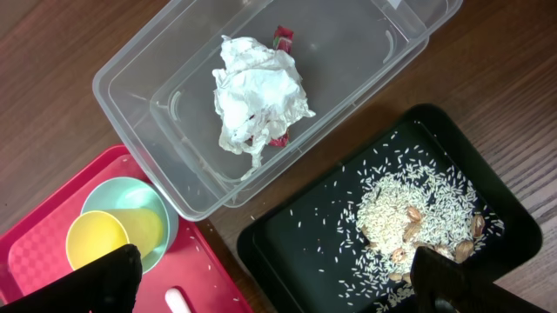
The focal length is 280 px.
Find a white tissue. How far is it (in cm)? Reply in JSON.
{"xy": [259, 92], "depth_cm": 31.2}
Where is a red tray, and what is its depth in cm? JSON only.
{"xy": [188, 270], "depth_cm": 36.6}
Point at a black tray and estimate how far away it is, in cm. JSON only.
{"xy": [281, 257], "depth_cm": 35.0}
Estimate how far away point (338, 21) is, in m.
0.348
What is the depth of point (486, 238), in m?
0.314
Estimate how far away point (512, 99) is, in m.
0.317
